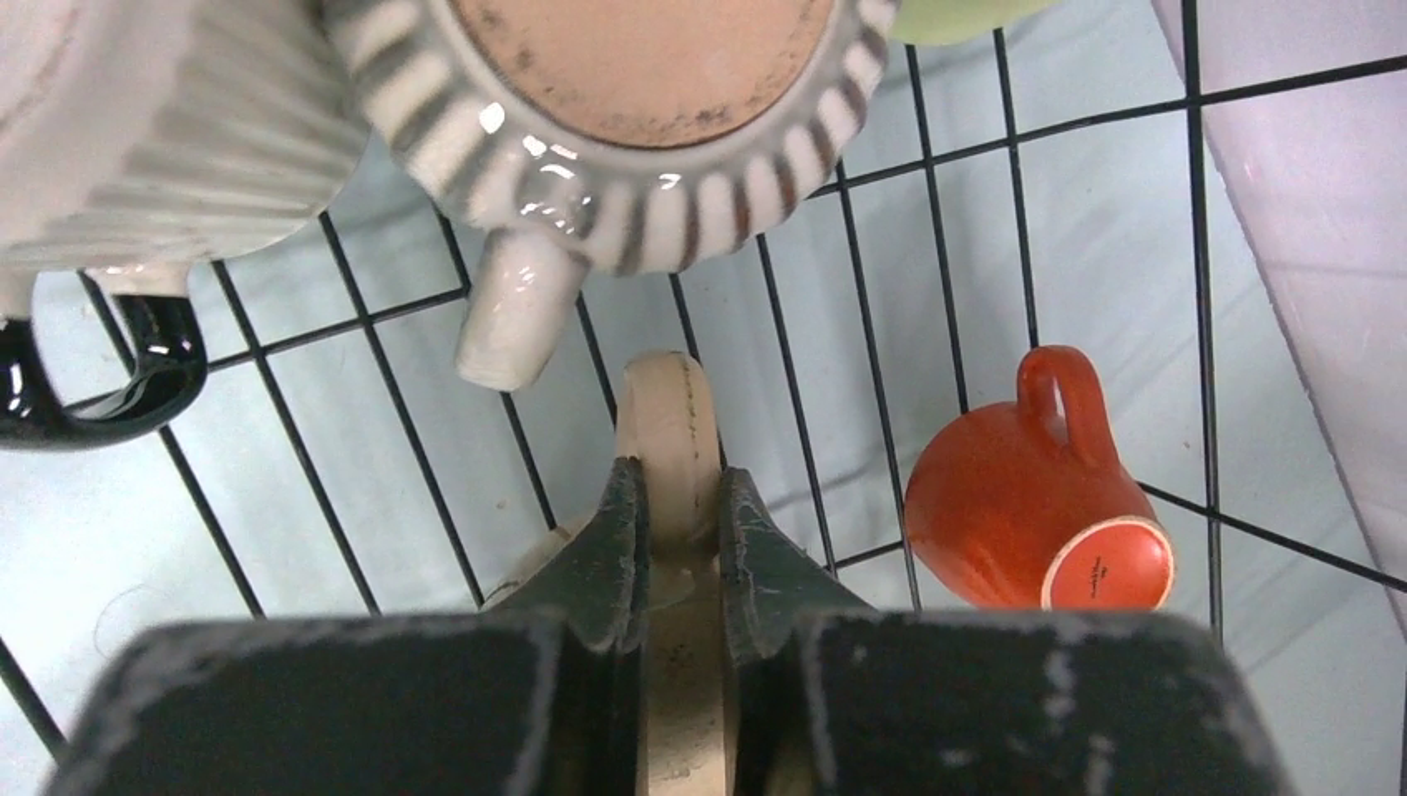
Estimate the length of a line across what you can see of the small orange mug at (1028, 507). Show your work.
True size ≈ 6.3 cm
Endpoints: (919, 555), (1123, 467)
Apparent size = √((1123 − 919)² + (555 − 467)²) = 222 px
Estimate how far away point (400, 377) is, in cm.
20.6
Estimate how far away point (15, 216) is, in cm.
8.0
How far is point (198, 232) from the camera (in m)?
0.12
